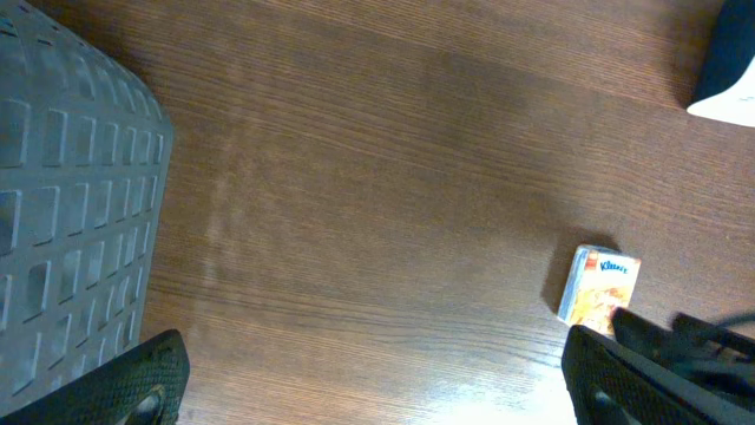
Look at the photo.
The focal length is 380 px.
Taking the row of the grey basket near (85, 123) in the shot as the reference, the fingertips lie below it.
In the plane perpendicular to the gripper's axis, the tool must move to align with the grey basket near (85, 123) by 6 inches left and 1 inch up.
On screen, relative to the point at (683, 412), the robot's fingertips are higher.
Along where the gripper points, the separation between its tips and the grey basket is 5 inches.
